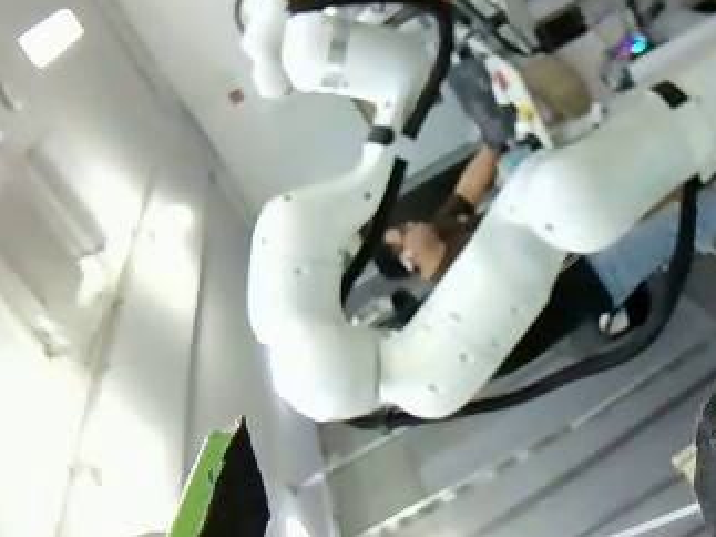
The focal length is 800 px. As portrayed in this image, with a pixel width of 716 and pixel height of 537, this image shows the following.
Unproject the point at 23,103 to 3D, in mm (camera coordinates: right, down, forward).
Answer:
(-1585, -745, 3546)

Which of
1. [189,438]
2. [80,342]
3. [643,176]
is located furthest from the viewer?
[189,438]

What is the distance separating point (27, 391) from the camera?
8.228ft

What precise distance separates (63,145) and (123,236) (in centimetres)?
53.1

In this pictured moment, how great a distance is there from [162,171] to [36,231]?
6.030 ft

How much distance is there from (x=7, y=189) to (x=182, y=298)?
52.42 inches

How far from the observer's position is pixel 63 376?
2752 mm

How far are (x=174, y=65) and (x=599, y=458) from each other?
161.60 inches

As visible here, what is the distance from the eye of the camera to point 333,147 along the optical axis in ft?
20.628

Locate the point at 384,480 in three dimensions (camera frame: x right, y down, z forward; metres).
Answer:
(0.127, 1.138, 4.276)

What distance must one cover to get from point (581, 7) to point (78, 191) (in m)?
2.404

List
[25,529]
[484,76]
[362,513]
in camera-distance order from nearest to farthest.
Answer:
[25,529]
[484,76]
[362,513]

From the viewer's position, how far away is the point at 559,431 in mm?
4023

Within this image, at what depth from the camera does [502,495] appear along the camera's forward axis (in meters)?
3.857

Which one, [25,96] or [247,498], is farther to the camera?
[25,96]

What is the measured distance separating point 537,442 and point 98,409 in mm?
2228

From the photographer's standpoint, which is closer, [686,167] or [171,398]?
[686,167]

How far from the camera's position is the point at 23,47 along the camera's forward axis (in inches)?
149.74

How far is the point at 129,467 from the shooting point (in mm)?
2824

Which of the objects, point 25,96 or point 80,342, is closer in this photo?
point 80,342

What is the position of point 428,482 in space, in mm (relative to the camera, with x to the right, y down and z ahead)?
(352, 1115, 4124)

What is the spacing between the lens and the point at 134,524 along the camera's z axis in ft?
8.645

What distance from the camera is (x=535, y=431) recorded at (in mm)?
4102
